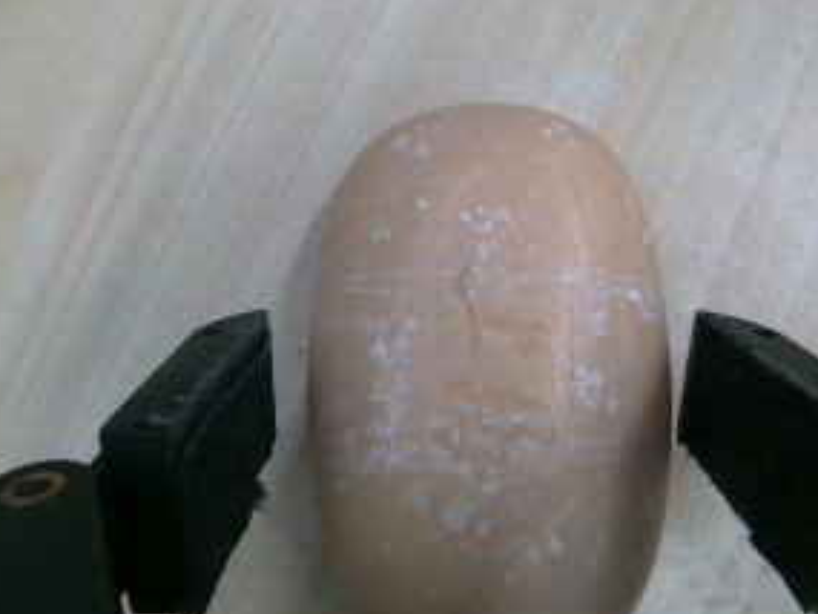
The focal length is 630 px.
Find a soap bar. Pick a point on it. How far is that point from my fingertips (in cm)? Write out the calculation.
Where the fingertips would meet: pixel (478, 354), depth ~ 11.4 cm
Soap bar: pixel (489, 371), depth ~ 7.8 cm
Forward = object depth - fingertip depth = 7.8 - 11.4 = -3.6 cm
Right of the fingertips ~ -0.2 cm
Down from the fingertips ~ 0.0 cm
Total distance = sqrt(forward**2 + right**2 + down**2) = sqrt((-3.6)**2 + (-0.2)**2 + 0.0**2) = 3.6 cm
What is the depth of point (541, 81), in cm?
12.6
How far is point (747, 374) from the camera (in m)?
0.080
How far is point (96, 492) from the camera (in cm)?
6.3
